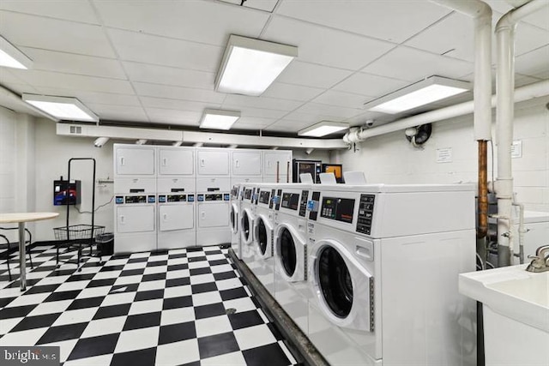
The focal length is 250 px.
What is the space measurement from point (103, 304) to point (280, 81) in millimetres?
3148

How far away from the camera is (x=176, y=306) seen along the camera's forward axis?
8.64ft

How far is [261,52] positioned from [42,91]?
3134mm

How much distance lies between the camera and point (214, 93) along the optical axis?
132 inches

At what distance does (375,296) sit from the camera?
4.04 ft

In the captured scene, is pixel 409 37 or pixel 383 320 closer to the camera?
pixel 383 320

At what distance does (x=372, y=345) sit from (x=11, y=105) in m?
5.68

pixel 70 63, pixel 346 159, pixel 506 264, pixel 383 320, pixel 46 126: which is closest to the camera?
pixel 383 320

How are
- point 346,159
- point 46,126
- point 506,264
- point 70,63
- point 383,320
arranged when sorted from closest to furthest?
point 383,320 < point 506,264 < point 70,63 < point 46,126 < point 346,159

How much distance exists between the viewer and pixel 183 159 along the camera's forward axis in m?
5.00

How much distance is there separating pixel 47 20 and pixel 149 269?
3148 mm

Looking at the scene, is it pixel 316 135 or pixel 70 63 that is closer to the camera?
pixel 70 63

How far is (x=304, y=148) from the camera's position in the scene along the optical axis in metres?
6.87

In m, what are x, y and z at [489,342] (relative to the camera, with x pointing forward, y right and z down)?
(1.07, 0.91, 0.68)

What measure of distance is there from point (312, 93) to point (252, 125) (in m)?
2.21

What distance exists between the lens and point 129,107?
4059 millimetres

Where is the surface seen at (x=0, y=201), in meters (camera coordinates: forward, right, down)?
(4.10, -4.48, 0.29)

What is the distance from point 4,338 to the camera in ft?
6.77

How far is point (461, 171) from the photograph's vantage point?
12.5ft

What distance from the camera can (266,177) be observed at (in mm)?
5629

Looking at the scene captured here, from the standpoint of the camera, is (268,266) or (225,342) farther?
(268,266)

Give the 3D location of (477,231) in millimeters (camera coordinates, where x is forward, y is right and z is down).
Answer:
(1604, 1297, 307)

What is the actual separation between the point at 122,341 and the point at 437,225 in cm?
249
